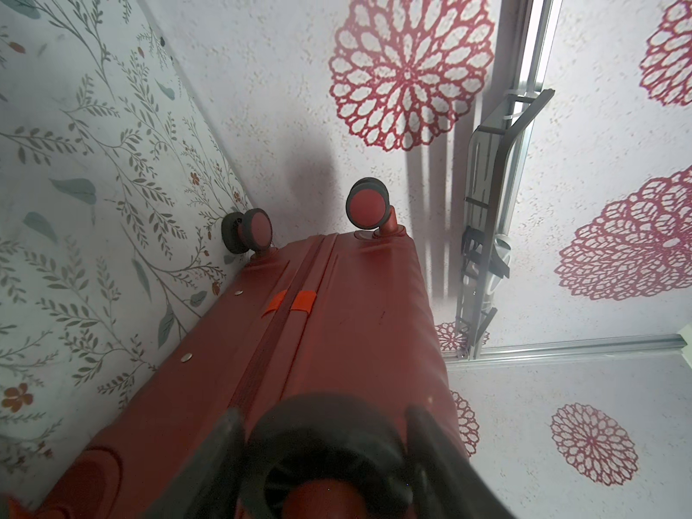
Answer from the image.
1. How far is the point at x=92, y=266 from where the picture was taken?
20.8 cm
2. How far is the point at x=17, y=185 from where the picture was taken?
17.2 cm
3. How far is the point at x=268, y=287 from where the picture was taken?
32.3 cm
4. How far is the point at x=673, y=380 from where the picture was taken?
79.7 cm
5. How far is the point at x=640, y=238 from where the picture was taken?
57.5 cm
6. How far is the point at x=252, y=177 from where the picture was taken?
48.3 cm
